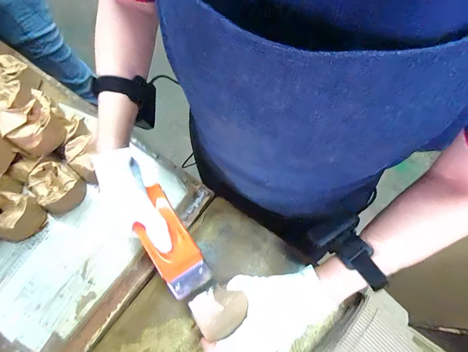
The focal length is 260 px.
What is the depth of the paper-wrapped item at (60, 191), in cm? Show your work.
Edges: (35, 167), (77, 206)
Physical size ~ 10.0 cm
Size in the image = sqrt((77 - 35)**2 + (206 - 167)**2) = 57 px
Depth = focal length * physical size / size in the image = 260 * 10.0 / 57 = 45.6 cm
